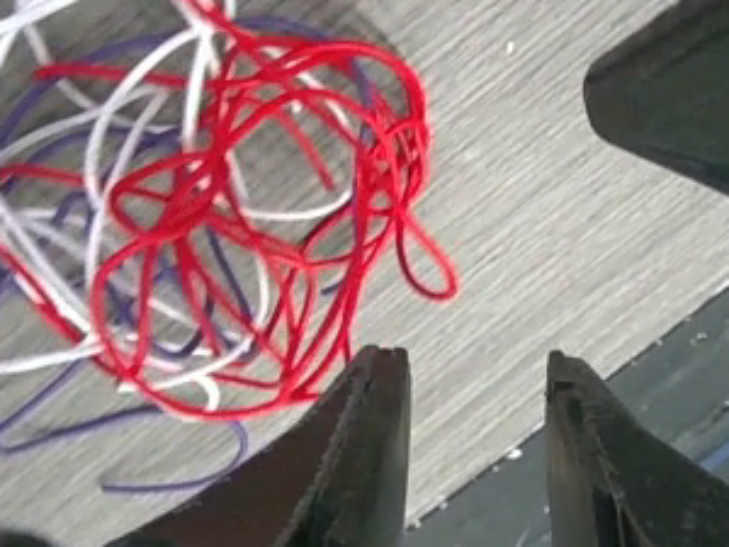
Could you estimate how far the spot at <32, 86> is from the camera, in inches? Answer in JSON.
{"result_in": 7.6}
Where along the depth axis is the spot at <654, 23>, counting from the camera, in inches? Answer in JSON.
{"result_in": 5.0}
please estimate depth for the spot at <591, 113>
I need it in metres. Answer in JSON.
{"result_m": 0.144}
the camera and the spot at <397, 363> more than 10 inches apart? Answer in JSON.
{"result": false}
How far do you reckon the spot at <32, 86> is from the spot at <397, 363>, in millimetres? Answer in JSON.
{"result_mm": 100}
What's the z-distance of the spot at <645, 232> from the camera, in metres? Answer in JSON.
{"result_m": 0.250}
